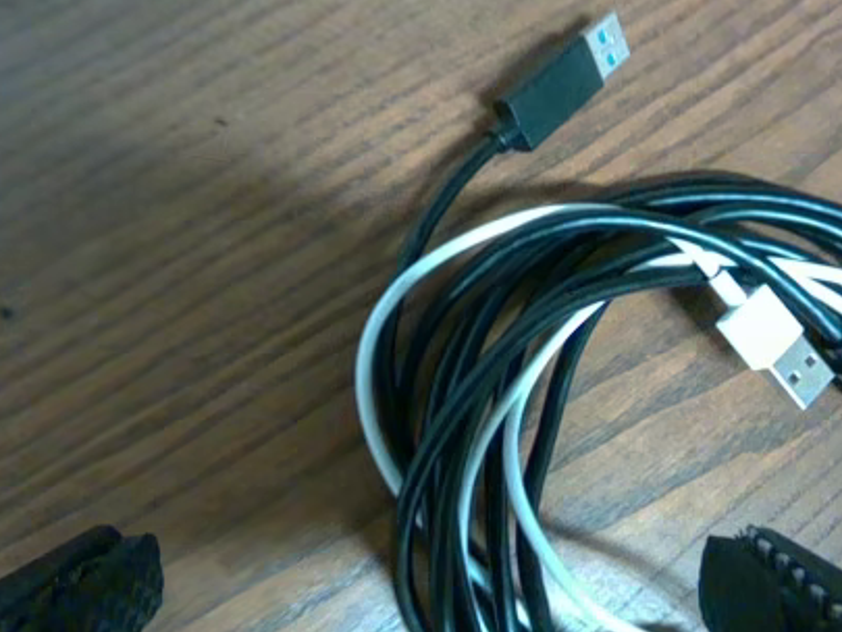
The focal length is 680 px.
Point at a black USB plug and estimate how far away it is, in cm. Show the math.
Location: (558, 90)
Edge pixels: (546, 63), (582, 107)
Apparent size = √((582 − 546)² + (107 − 63)²) = 57 px
Actual size ≈ 1.4 cm
Distance = focal length × actual size ÷ apparent size = 680 × 1.4 ÷ 57 = 16.7 cm
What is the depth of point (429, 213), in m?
0.15
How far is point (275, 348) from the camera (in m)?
0.15
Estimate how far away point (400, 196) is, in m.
0.16
